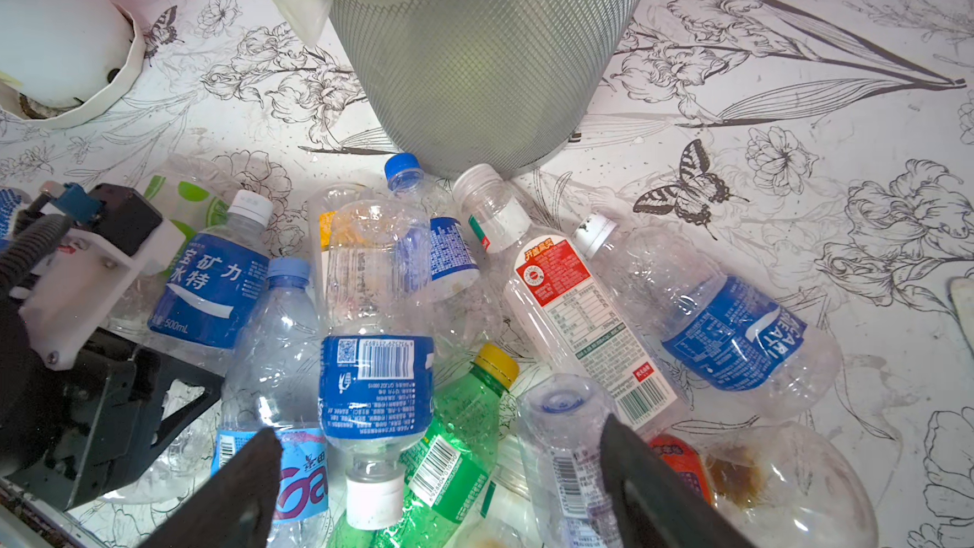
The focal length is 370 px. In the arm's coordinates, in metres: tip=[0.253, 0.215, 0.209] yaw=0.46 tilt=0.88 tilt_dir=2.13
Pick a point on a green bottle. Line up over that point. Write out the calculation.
Green bottle: pixel (451, 461)
Going straight down, the gripper lands at: (470, 428)
Error right in the image ≈ -0.012 m
Error up in the image ≈ -0.017 m
Image right, in the arm's axes = (cos(yaw), sin(yaw)) = (cos(0.46), sin(0.46)) = (0.896, 0.444)
Image up, in the arm's axes = (-sin(yaw), cos(yaw)) = (-0.444, 0.896)
Move = error right × image right + error up × image up = -0.012 × (0.896, 0.444) + (-0.017) × (-0.444, 0.896) = (-0.003, -0.021) m
New position = tip + move = (0.253, 0.215) + (-0.003, -0.021) = (0.250, 0.194) m
Length of the move = √((-0.003)² + (-0.021)²) = 0.021 m
Lined up before the move (within 0.02 m)? 0.021 ≥ 0.02, so no
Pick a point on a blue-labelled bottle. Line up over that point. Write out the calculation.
Blue-labelled bottle: pixel (378, 351)
Going straight down, the gripper lands at: (470, 428)
Error right in the image ≈ -0.045 m
Error up in the image ≈ 0.036 m
Image right, in the arm's axes = (cos(yaw), sin(yaw)) = (cos(0.46), sin(0.46)) = (0.896, 0.444)
Image up, in the arm's axes = (-sin(yaw), cos(yaw)) = (-0.444, 0.896)
Move = error right × image right + error up × image up = -0.045 × (0.896, 0.444) + 0.036 × (-0.444, 0.896) = (-0.056, 0.012) m
New position = tip + move = (0.253, 0.215) + (-0.056, 0.012) = (0.197, 0.227) m
Length of the move = √((-0.056)² + 0.012²) = 0.057 m
Lined up before the move (within 0.02 m)? 0.057 ≥ 0.02, so no
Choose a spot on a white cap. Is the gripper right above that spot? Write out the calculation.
White cap: pixel (249, 204)
Going straight down, the gripper lands at: (470, 428)
Error right in the image ≈ -0.186 m
Error up in the image ≈ 0.159 m
Image right, in the arm's axes = (cos(yaw), sin(yaw)) = (cos(0.46), sin(0.46)) = (0.896, 0.444)
Image up, in the arm's axes = (-sin(yaw), cos(yaw)) = (-0.444, 0.896)
Move = error right × image right + error up × image up = -0.186 × (0.896, 0.444) + 0.159 × (-0.444, 0.896) = (-0.237, 0.060) m
New position = tip + move = (0.253, 0.215) + (-0.237, 0.060) = (0.016, 0.275) m
Length of the move = √((-0.237)² + 0.060²) = 0.244 m
Lined up (within 0.02 m)? 0.244 ≥ 0.02, so no
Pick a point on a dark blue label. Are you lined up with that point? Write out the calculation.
Dark blue label: pixel (745, 333)
Going straight down, the gripper lands at: (470, 428)
Error right in the image ≈ 0.168 m
Error up in the image ≈ 0.051 m
Image right, in the arm's axes = (cos(yaw), sin(yaw)) = (cos(0.46), sin(0.46)) = (0.896, 0.444)
Image up, in the arm's axes = (-sin(yaw), cos(yaw)) = (-0.444, 0.896)
Move = error right × image right + error up × image up = 0.168 × (0.896, 0.444) + 0.051 × (-0.444, 0.896) = (0.128, 0.120) m
New position = tip + move = (0.253, 0.215) + (0.128, 0.120) = (0.381, 0.335) m
Length of the move = √(0.128² + 0.120²) = 0.175 m
Lined up (within 0.02 m)? 0.175 ≥ 0.02, so no
